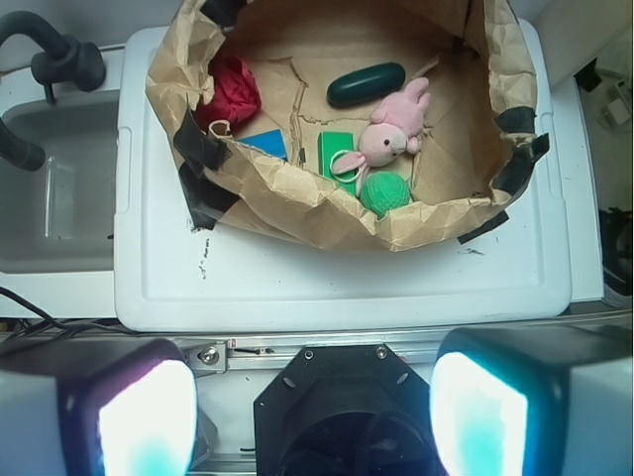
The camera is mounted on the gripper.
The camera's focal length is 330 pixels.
Q1. So which is further, the point at <336, 113> or the point at <346, 214>? Return JSON.
A1. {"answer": "point at <336, 113>"}

